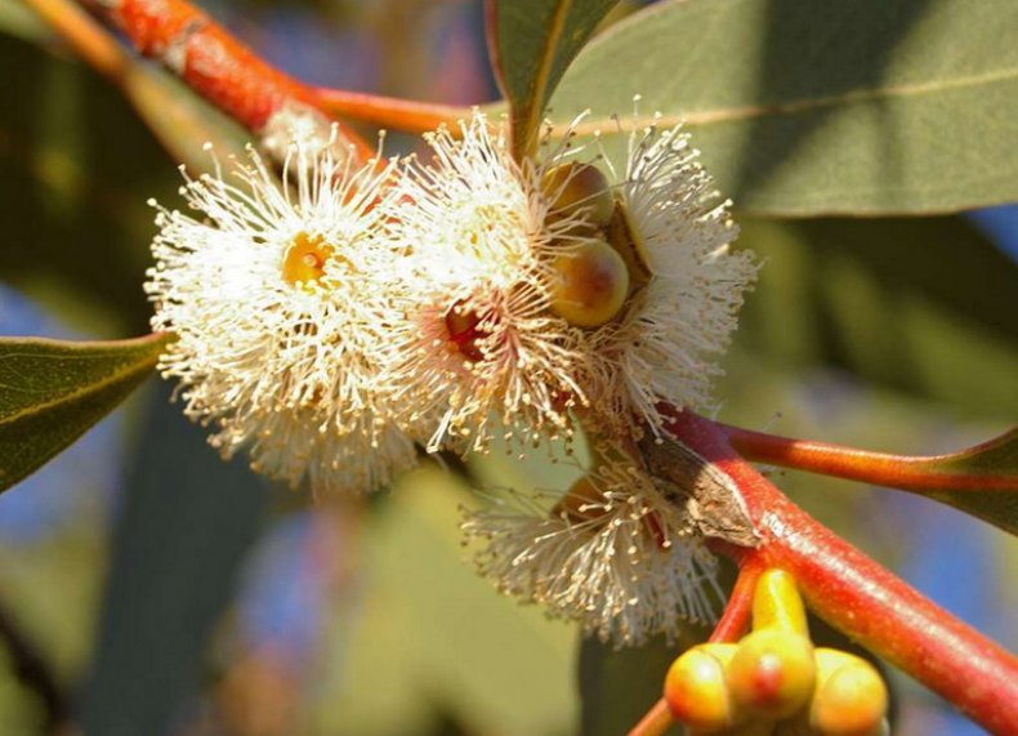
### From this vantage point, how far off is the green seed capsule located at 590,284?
13.3 cm

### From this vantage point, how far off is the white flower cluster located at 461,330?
14.2 cm

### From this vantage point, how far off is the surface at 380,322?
14.4 cm

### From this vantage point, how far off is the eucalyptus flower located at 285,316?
15.0 cm

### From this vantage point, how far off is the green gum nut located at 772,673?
11.4 cm

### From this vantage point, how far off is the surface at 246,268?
15.1 cm

